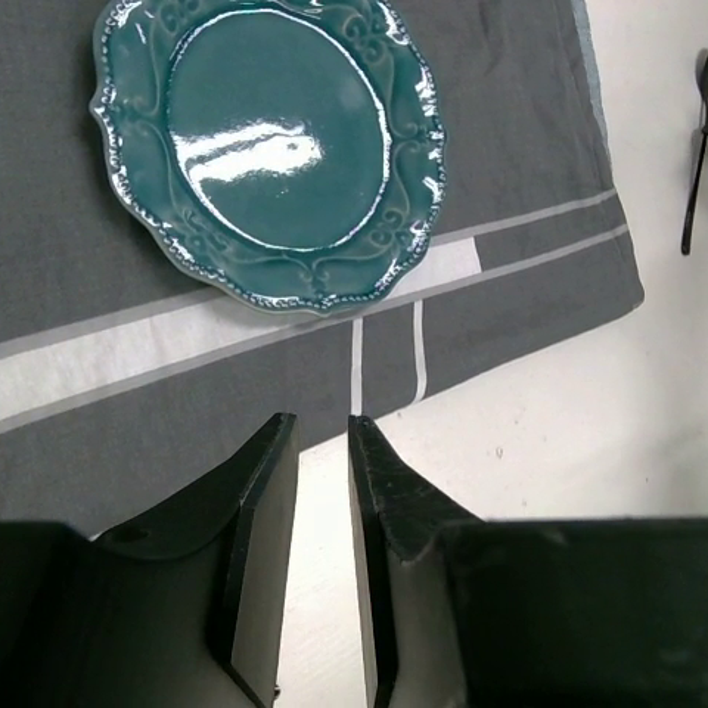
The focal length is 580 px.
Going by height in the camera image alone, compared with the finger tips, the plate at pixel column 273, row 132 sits higher.
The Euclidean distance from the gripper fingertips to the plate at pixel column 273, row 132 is 0.221 m.
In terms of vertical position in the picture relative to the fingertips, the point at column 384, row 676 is further down.
